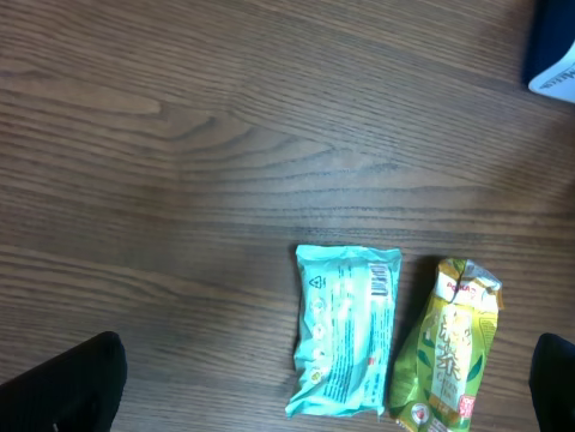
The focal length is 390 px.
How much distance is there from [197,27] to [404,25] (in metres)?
0.162

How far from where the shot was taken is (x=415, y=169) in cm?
31.2

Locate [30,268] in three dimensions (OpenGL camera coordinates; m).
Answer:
(-0.179, -0.037, -0.288)

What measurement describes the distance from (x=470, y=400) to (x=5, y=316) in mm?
330

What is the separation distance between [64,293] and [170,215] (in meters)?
0.092

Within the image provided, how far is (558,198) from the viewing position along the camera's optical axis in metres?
0.326

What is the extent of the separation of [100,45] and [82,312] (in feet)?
0.627

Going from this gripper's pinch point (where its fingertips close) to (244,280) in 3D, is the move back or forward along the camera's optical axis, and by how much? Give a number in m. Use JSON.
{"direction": "forward", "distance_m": 0.207}

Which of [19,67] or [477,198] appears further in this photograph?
[477,198]

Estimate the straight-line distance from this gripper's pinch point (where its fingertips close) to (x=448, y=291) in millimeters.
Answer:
206

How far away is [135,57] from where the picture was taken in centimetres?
29.0

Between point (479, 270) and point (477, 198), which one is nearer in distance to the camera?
point (479, 270)

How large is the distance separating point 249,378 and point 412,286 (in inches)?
5.89

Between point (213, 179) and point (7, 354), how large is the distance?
188mm

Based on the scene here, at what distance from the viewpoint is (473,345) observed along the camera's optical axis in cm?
26.1

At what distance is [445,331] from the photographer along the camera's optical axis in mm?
262

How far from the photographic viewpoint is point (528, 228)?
32.4 centimetres

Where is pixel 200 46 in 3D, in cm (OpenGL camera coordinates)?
(-6.3, 12.5, -29.4)

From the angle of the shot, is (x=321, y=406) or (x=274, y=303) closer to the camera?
(x=321, y=406)

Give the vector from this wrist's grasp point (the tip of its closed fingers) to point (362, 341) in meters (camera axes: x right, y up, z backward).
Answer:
(0.047, -0.058, -0.186)

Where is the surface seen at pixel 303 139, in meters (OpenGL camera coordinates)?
(0.013, 0.059, -0.303)

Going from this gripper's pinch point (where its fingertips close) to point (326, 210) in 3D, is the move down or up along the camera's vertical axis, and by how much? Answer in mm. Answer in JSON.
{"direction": "up", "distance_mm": 38}

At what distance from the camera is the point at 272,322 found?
30.5 cm

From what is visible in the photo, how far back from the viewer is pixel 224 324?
30.2 cm

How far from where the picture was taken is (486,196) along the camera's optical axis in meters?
0.319
